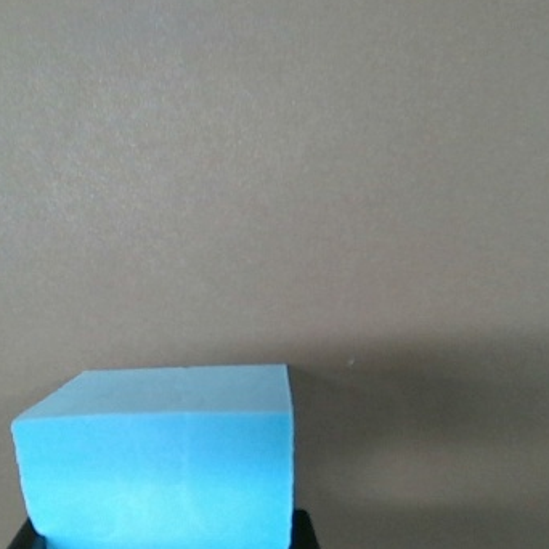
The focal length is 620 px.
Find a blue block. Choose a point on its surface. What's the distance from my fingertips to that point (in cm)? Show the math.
Where the fingertips would meet: pixel (175, 540), depth ≈ 16.4 cm
Blue block: pixel (156, 472), depth ≈ 13.1 cm
Ahead = object depth - fingertip depth = 13.1 - 16.4 = -3.3 cm
Right of the fingertips ≈ -0.2 cm
Down from the fingertips ≈ -2.6 cm
Distance = √(ahead² + right² + down²) = √((-3.3)² + (-0.2)² + (-2.6)²) = 4.2 cm
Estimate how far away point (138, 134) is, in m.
0.185
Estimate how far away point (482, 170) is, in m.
0.178
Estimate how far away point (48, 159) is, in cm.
18.8
